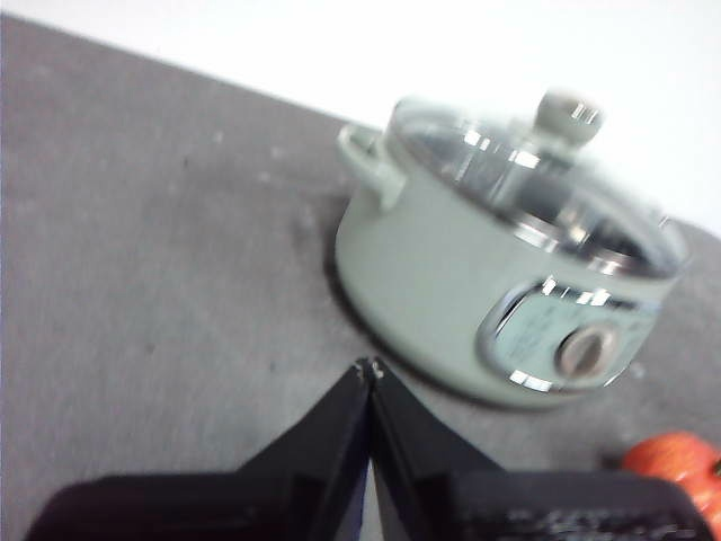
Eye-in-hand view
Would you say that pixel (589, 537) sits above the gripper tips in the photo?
No
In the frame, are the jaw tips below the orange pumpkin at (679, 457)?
No
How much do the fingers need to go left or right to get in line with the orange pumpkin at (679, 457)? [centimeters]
Right 20.0 cm
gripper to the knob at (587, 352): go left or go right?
Right
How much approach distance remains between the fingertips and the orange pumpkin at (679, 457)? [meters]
0.153 m
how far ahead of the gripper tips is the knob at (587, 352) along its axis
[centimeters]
15.9 cm
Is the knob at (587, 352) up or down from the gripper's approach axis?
Down
